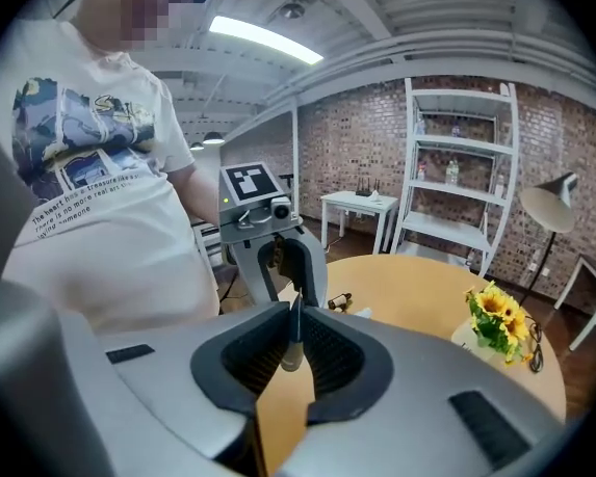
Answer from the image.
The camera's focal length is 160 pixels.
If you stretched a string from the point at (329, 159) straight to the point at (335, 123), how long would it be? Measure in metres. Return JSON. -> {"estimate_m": 0.64}
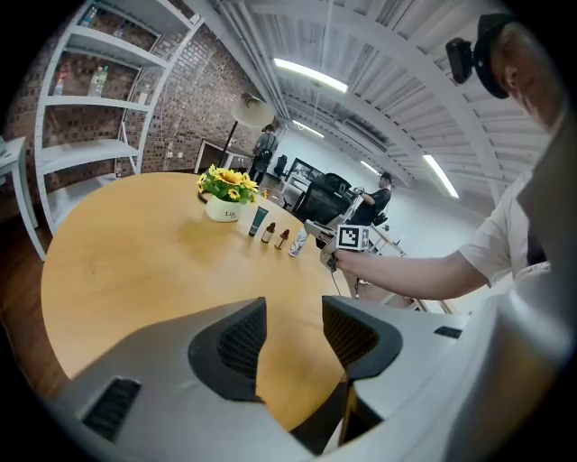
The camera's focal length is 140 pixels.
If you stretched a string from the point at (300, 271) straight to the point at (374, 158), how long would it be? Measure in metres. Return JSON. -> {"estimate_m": 4.99}
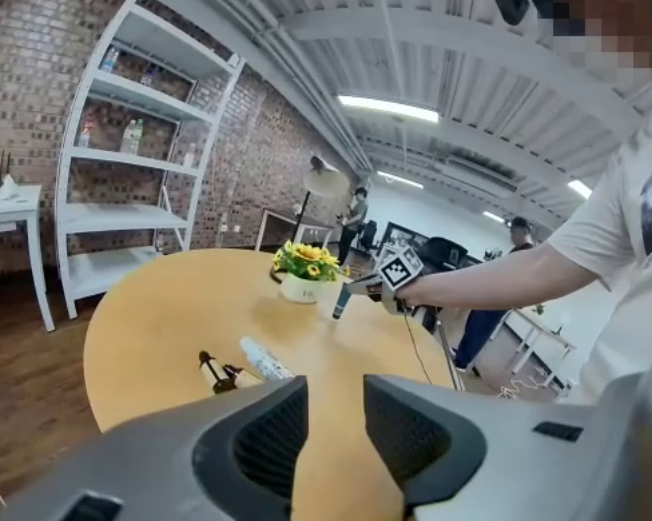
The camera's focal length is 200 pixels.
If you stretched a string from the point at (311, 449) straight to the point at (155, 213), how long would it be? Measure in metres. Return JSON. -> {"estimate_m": 1.99}
